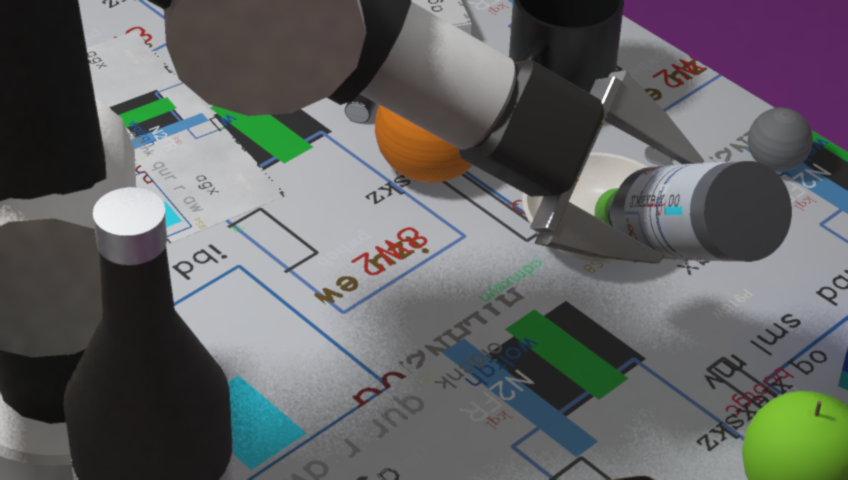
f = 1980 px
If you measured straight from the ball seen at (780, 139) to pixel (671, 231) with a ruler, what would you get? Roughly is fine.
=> It's about 0.3 m.
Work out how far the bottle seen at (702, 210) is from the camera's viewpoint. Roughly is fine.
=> 1.0 m from the camera.
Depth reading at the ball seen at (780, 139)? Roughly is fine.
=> About 1.3 m.
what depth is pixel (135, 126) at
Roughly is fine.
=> That's 1.3 m.
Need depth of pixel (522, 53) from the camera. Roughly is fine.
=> It's roughly 1.3 m from the lens.
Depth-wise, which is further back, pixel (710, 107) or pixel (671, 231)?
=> Pixel (710, 107), it's more distant.
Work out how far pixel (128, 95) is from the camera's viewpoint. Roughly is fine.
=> Pixel (128, 95) sits about 1.4 m away.
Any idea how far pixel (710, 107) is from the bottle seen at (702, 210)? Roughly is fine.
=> roughly 0.4 m
